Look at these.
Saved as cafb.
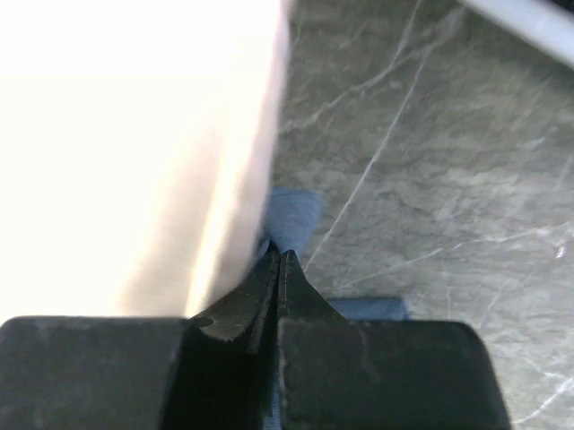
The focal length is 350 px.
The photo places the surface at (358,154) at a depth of twenty-eight centimetres.
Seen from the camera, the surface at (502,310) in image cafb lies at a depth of twenty-eight centimetres.
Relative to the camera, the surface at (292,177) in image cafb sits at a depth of thirty centimetres.
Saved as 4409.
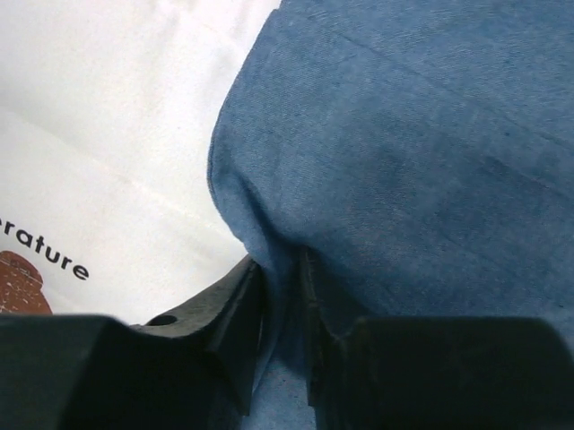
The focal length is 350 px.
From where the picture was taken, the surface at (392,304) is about fourteen centimetres away.
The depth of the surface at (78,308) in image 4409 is seventeen centimetres.
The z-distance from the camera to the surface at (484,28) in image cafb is twenty-four centimetres.
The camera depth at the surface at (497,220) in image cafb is twenty-seven centimetres.
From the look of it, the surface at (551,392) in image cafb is twenty-nine centimetres from the camera.
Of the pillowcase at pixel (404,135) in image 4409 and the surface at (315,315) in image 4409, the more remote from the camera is the pillowcase at pixel (404,135) in image 4409.
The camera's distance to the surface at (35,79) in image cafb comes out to twenty-five centimetres.
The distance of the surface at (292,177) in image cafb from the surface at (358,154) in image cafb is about six centimetres.
